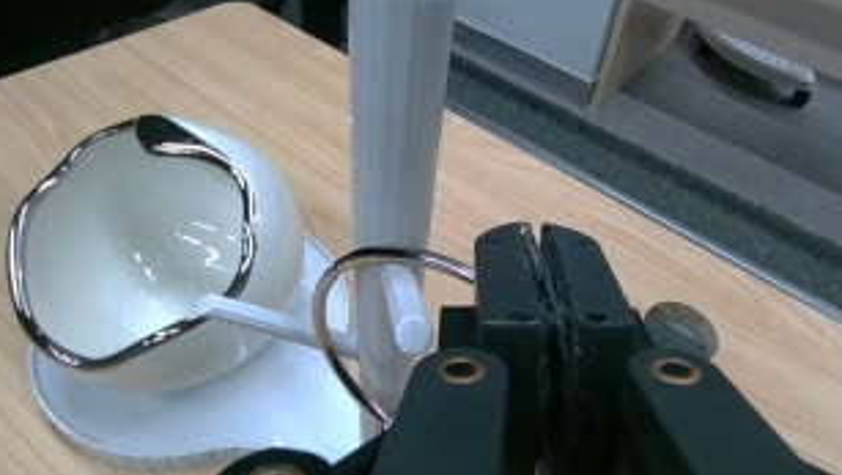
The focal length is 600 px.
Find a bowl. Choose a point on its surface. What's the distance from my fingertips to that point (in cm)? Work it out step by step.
Where the fingertips would meet: pixel (526, 270), depth ≈ 11.2 cm
Bowl: pixel (154, 226), depth ≈ 32.7 cm
Forward = object depth - fingertip depth = 32.7 - 11.2 = 21.5 cm
Right of the fingertips ≈ -18.7 cm
Down from the fingertips ≈ -1.2 cm
Straight-line distance = √(forward² + right² + down²) = √(21.5² + (-18.7)² + (-1.2)²) = 28.5 cm
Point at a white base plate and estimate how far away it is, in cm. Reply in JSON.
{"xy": [281, 404], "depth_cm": 30.7}
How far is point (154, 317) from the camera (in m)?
0.326
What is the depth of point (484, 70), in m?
1.742
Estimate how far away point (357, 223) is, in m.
0.145
